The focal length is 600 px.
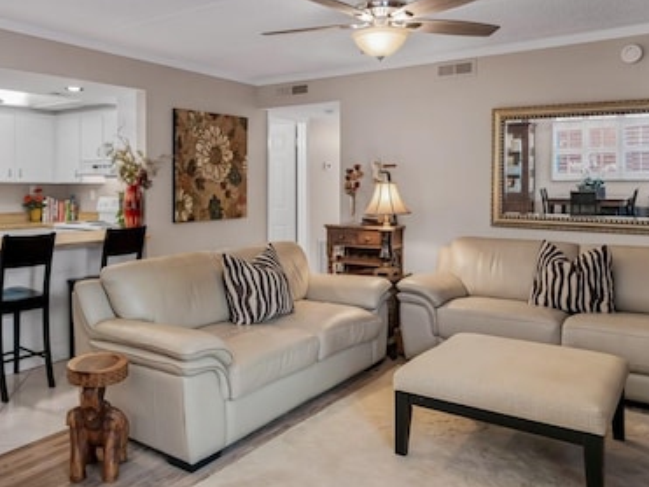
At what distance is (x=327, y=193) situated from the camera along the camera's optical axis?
762cm

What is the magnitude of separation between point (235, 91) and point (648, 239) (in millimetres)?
3857

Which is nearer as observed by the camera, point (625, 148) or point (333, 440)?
point (333, 440)

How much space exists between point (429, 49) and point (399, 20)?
2021mm

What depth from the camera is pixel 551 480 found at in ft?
9.56

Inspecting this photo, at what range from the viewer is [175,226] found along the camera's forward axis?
542 cm

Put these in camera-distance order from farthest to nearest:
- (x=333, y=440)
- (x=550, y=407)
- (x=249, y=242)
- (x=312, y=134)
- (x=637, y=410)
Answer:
1. (x=312, y=134)
2. (x=249, y=242)
3. (x=637, y=410)
4. (x=333, y=440)
5. (x=550, y=407)

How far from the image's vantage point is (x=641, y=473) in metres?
3.03

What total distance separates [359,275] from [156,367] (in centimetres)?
233

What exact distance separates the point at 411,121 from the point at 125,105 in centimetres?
269

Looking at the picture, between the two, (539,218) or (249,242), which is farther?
(249,242)

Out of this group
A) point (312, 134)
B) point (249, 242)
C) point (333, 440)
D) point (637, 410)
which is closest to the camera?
point (333, 440)

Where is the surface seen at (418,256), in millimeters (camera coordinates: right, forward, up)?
(830, 5489, -108)

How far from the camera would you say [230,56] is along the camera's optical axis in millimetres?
5093

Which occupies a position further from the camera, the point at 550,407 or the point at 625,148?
the point at 625,148

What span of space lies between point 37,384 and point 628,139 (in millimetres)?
4514

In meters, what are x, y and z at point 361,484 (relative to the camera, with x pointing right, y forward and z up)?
(0.15, 2.79, -1.08)

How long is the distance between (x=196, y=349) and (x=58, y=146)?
16.7 feet

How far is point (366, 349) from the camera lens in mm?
4269

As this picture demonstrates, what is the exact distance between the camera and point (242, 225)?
20.4 ft

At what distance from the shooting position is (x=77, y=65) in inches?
174

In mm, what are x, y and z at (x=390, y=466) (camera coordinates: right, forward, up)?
(305, 2971, -1061)

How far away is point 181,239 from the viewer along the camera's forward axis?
5.49 meters
